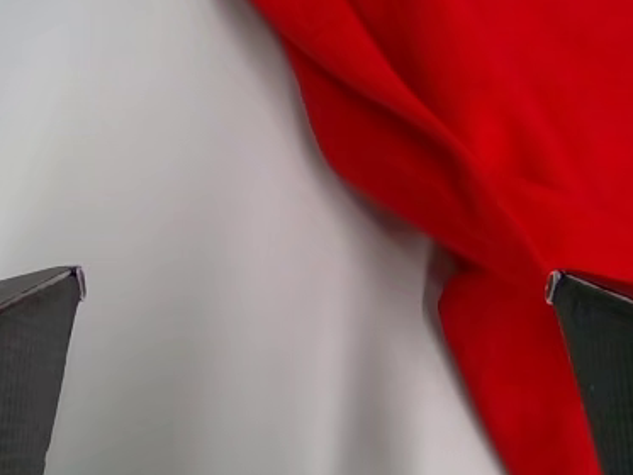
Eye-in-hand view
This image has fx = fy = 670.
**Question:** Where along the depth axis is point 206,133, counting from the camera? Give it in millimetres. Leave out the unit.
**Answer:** 190

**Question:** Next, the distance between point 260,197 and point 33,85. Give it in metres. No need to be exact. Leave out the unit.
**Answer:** 0.08

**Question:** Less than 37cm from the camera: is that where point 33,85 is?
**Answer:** Yes

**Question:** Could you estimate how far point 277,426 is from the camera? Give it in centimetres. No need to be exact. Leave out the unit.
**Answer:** 15

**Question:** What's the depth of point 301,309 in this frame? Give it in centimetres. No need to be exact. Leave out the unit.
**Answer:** 17

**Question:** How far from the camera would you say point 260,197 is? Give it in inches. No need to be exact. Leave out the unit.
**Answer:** 7

